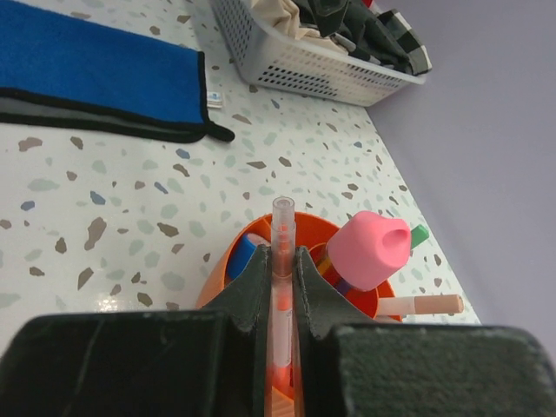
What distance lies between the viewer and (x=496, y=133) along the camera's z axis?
1.607 ft

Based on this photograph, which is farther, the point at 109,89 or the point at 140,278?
the point at 109,89

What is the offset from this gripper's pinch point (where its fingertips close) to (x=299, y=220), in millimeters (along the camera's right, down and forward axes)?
(13, -13, 132)

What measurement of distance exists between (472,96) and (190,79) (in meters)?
0.41

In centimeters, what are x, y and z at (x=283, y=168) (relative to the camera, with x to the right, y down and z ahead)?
(-0.2, -5.7, 43.8)

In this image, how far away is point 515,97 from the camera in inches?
18.43

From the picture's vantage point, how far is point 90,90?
1.112ft

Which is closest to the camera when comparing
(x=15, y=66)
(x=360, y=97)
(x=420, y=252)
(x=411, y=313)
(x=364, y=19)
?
(x=411, y=313)

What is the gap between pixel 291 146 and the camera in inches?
18.52

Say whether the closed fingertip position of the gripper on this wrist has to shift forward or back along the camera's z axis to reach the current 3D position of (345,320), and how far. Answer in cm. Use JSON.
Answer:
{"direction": "back", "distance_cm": 11.5}

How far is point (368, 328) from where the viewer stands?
0.03 metres

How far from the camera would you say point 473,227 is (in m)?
0.52

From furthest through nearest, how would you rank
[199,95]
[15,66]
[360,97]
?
[360,97]
[199,95]
[15,66]

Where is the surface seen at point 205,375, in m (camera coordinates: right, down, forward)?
(-0.008, 0.016, 0.033)

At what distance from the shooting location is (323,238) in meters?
0.29

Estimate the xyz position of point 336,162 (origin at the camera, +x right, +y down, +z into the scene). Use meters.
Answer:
(0.076, -0.076, 0.506)

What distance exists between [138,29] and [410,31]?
418mm

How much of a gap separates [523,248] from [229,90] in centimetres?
45.8

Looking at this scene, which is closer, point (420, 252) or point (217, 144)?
point (217, 144)

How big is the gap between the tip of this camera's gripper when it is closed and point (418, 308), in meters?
0.14

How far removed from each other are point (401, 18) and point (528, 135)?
0.28 m

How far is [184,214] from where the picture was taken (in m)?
0.33

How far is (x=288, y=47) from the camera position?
41.7cm

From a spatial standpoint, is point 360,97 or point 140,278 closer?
point 140,278

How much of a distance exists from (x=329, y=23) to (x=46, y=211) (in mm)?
255

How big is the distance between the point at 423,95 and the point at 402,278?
0.33 meters

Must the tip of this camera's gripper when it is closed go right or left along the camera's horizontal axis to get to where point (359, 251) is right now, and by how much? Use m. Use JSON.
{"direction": "right", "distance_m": 0.044}
